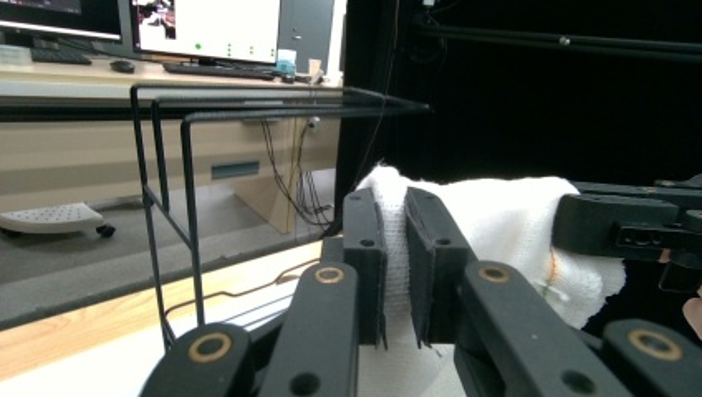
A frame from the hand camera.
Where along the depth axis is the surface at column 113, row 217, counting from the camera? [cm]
173.9 cm
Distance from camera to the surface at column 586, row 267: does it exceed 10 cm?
yes
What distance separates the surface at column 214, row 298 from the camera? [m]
0.462 m
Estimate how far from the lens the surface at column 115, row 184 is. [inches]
49.4 in
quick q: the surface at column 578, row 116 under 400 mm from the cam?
no
